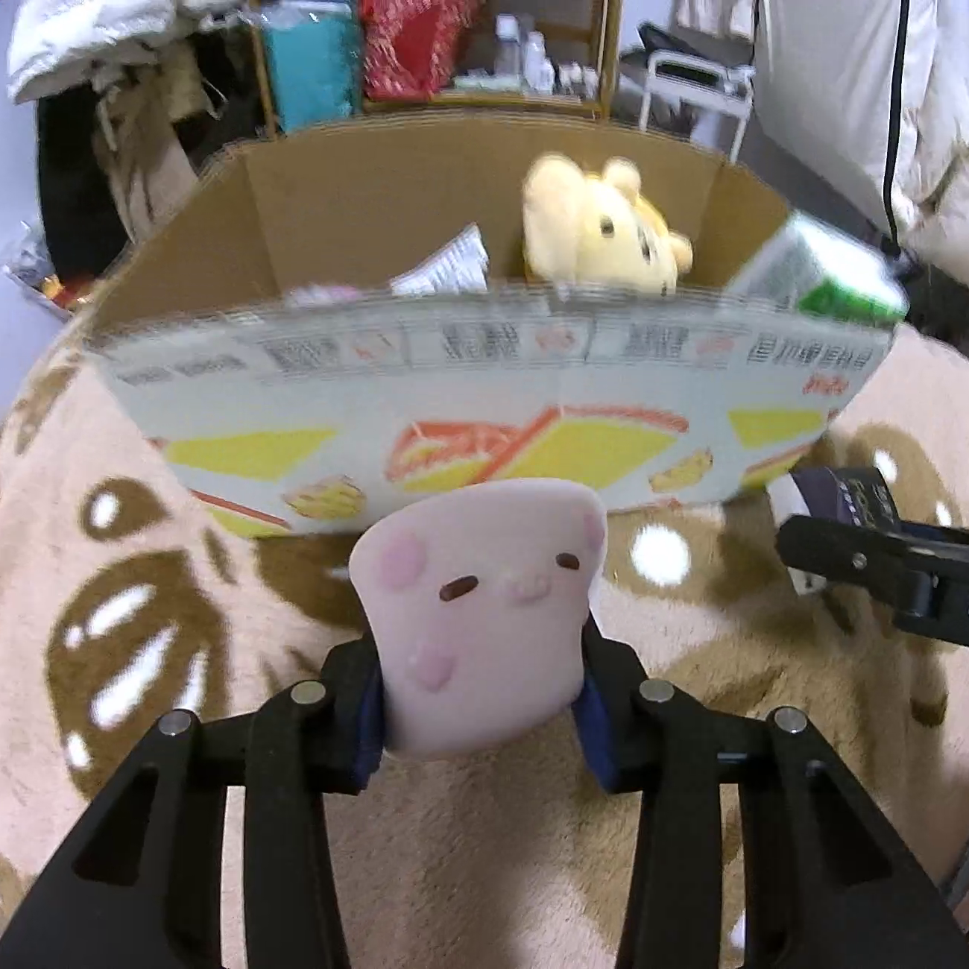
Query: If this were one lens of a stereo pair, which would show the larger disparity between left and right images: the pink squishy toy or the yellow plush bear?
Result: the pink squishy toy
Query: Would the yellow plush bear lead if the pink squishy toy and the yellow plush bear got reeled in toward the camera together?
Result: no
